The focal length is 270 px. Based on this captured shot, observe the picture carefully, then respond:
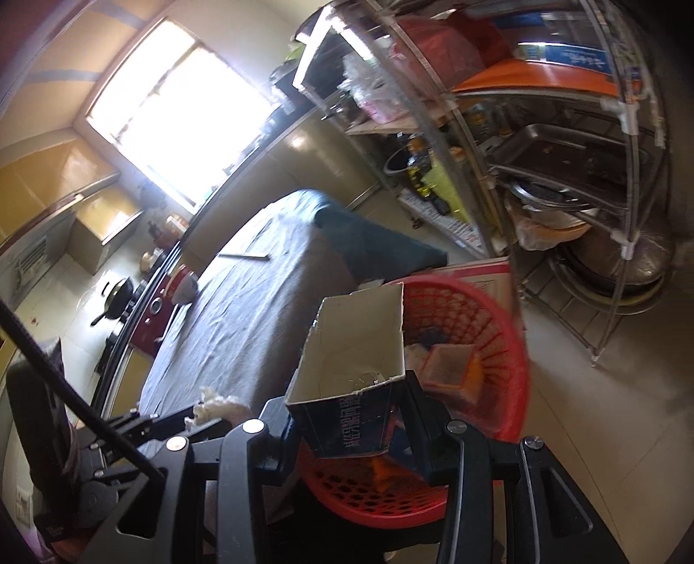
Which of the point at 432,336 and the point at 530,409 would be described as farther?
the point at 530,409

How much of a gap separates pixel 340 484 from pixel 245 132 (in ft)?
7.62

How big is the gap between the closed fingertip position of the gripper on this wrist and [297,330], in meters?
0.16

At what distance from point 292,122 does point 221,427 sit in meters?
1.68

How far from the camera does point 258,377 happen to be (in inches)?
9.97

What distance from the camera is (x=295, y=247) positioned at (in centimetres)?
35.9

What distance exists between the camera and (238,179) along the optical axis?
143.2cm

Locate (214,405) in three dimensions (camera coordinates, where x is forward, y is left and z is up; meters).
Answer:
(0.165, 0.099, -0.073)

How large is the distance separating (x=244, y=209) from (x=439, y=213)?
1251 millimetres

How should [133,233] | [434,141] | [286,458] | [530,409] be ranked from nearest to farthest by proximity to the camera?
[286,458]
[434,141]
[530,409]
[133,233]

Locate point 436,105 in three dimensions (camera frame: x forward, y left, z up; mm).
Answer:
(383, -161, 381)

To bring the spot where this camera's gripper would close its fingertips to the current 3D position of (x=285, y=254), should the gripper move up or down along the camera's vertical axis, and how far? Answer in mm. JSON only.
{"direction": "up", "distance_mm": 112}

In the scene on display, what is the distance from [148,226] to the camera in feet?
5.83

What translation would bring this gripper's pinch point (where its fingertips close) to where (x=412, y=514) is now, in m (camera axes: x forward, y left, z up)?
(0.013, -0.042, -0.110)

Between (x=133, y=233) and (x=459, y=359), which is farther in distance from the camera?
(x=133, y=233)

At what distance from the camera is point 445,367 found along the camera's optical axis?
0.25 metres

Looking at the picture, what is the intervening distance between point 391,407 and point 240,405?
13.3cm

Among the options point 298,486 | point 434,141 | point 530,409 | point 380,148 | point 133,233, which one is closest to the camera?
point 298,486

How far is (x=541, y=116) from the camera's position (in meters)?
0.46

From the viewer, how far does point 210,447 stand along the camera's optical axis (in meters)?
0.07

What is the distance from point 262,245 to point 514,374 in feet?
1.61

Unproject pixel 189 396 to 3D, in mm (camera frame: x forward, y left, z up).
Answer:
(368, 272, -152)

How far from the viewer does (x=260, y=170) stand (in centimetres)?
143.3

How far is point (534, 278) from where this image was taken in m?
0.64

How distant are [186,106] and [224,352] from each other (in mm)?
2322

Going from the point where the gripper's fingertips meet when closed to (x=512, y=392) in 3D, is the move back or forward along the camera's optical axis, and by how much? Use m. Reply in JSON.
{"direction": "forward", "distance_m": 0.023}

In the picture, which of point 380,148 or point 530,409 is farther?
point 380,148
